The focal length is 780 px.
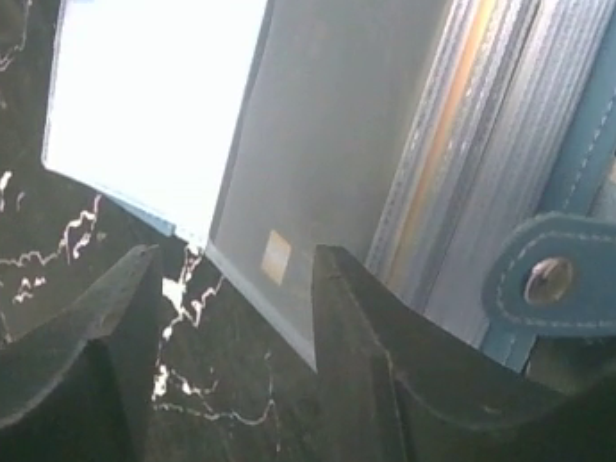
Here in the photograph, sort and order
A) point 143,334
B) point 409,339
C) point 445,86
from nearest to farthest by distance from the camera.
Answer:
point 409,339 < point 143,334 < point 445,86

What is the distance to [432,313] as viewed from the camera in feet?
0.546

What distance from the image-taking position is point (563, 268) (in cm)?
13.0

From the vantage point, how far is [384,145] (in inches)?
6.10

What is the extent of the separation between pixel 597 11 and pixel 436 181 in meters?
0.042

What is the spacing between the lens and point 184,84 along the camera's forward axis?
0.635 ft

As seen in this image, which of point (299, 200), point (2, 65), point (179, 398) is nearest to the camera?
point (299, 200)

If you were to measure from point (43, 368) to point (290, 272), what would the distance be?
0.097 meters

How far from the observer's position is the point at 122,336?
0.336 feet

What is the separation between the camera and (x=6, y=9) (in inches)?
7.01

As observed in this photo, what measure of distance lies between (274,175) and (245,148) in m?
0.013

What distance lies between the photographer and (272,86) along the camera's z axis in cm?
17.8

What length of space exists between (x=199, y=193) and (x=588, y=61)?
102 millimetres

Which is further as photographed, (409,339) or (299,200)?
(299,200)

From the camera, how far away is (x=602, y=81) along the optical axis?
145 mm

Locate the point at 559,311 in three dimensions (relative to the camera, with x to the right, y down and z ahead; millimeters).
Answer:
(41, 13, 133)

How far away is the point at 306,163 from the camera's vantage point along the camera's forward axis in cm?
17.2

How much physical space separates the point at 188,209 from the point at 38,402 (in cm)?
13.7

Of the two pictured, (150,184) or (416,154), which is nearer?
(416,154)

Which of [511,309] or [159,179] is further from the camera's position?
[159,179]

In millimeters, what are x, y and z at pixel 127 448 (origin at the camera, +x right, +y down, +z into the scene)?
(-25, 30, 109)

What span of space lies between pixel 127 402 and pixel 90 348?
0.020 meters

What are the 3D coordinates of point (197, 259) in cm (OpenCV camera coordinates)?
(-3.4, 0.8, 23.5)
